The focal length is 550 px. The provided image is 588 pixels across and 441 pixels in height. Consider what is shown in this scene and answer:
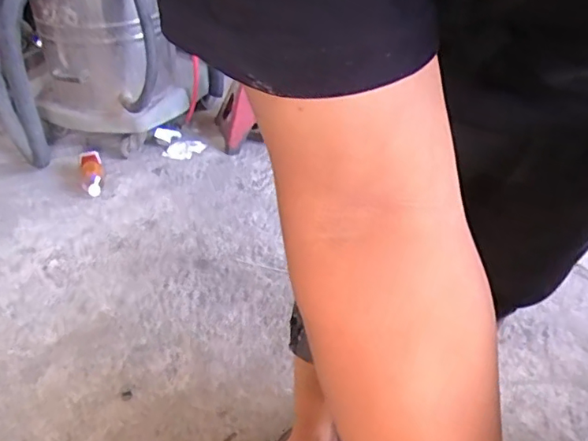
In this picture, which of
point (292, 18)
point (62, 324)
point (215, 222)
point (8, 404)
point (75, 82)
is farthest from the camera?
point (75, 82)

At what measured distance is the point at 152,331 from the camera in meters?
1.206

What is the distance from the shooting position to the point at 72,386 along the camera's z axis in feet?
3.563

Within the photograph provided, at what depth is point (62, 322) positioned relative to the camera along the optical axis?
4.024 feet

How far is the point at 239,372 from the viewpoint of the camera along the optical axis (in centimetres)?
109.8

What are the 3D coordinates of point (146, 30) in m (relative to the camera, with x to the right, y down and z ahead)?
(-0.418, -0.539, 1.562)

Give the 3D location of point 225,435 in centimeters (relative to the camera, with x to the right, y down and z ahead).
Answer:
(-12.5, 39.3, 100.9)

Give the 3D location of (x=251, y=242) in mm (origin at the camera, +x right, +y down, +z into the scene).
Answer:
(-112, 60, 1462)

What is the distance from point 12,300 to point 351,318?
4.196ft

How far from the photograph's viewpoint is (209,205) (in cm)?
159.2

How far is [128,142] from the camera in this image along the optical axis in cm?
182.2

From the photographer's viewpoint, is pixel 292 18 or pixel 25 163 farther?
pixel 25 163

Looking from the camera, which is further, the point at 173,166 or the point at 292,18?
the point at 173,166

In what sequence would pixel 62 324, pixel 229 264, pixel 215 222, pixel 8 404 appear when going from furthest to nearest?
pixel 215 222 > pixel 229 264 > pixel 62 324 > pixel 8 404

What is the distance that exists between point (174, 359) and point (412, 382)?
984 millimetres

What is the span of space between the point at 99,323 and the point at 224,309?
275 mm

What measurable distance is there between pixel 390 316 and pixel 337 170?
0.070 meters

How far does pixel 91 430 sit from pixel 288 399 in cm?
36.7

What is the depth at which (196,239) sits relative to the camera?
1452 millimetres

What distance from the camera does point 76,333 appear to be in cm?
119.3

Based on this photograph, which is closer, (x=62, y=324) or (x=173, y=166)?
(x=62, y=324)

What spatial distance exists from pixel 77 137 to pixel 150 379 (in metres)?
1.141

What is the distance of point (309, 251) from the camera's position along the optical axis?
0.264m
